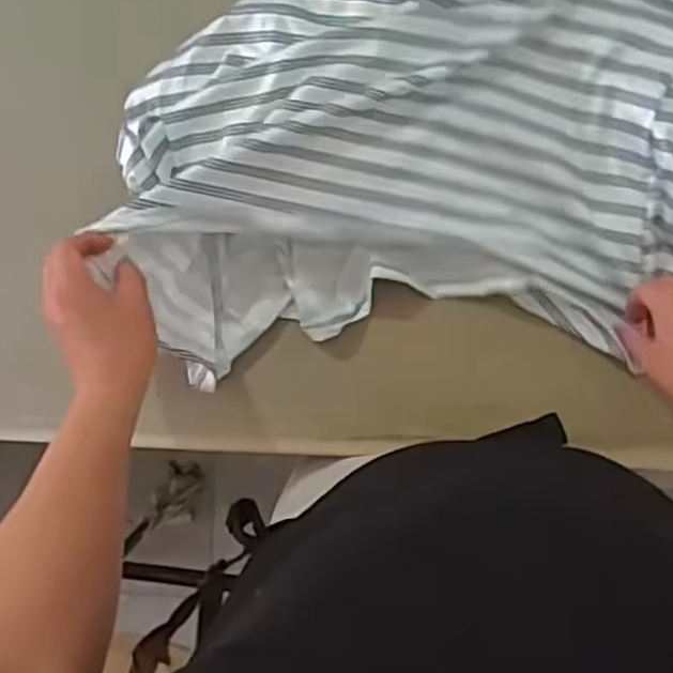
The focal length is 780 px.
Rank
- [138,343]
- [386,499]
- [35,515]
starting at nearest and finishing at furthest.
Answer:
[386,499] → [35,515] → [138,343]

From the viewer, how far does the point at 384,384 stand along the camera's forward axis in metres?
0.719

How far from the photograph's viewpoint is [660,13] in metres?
0.657

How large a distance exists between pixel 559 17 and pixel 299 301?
0.316 metres

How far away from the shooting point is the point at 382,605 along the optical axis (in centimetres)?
34.0

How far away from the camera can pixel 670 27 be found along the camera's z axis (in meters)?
0.654

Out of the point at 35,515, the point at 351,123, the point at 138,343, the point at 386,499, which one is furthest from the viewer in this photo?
the point at 351,123

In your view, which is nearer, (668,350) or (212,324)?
(668,350)

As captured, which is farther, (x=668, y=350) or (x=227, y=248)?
(x=227, y=248)

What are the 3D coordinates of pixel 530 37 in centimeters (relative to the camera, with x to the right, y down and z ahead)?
(16.0, -24.4, 66.6)

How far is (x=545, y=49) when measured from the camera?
668mm

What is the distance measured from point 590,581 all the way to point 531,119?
44.1cm

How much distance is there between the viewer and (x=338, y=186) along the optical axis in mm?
660

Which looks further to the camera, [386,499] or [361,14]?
[361,14]

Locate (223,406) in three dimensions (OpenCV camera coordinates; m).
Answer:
(-0.103, 0.065, 0.716)

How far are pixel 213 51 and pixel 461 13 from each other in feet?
0.696

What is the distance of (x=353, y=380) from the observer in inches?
28.08

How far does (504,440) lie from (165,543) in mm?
998

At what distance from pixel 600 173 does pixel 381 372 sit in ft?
0.830

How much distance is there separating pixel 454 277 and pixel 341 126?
6.21 inches

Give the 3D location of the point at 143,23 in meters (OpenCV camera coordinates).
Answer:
(-0.210, -0.341, 0.897)

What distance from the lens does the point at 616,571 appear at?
0.361 m

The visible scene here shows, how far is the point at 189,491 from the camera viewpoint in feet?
4.846
